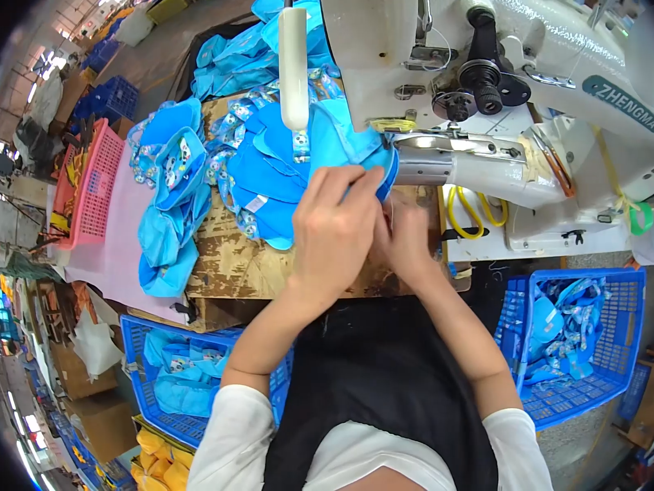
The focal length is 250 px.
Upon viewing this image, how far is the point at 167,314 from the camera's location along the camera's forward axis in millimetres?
575

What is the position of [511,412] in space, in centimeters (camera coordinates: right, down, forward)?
(22.4, 20.9, 19.4)

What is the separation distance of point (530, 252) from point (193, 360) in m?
1.13

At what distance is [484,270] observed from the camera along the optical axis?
51.7cm

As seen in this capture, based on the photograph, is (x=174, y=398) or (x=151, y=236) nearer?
(x=151, y=236)

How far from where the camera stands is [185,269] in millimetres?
522

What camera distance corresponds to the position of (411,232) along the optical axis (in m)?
0.27

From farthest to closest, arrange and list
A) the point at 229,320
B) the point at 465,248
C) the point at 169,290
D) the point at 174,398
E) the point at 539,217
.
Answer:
the point at 174,398 > the point at 229,320 > the point at 169,290 > the point at 465,248 > the point at 539,217

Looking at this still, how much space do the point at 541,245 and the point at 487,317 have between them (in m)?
0.23

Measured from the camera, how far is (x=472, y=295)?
501 mm

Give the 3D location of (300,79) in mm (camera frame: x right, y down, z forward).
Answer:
(-18, -100, 127)

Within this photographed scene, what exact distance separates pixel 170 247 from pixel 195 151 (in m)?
0.22

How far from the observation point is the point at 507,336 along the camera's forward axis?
53.8cm

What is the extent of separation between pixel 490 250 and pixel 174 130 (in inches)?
31.32

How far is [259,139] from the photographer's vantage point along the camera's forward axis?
509 millimetres

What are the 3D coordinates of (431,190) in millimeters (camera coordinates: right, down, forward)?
(219, -116, 487)

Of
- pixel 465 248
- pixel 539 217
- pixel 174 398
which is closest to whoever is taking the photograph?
pixel 539 217

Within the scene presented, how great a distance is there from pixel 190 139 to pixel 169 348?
0.83 meters

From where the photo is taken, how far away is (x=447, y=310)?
292 mm

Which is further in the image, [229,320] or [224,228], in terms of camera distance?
[229,320]

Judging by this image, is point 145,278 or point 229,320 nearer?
point 145,278

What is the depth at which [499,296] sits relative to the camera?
19.91 inches

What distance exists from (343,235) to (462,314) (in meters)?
0.22
